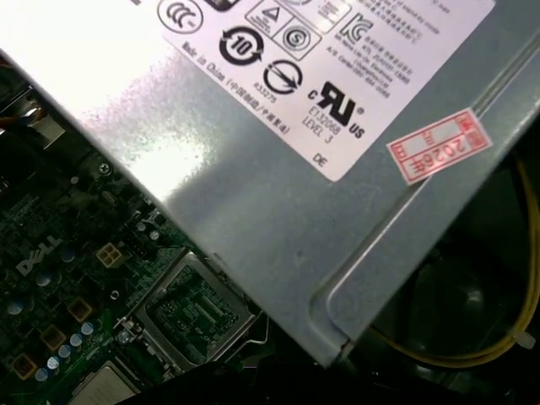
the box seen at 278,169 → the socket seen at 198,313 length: 15.0 cm
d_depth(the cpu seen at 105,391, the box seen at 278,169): 11.5 cm
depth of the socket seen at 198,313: 17.9 cm
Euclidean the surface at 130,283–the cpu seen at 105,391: 5.3 cm
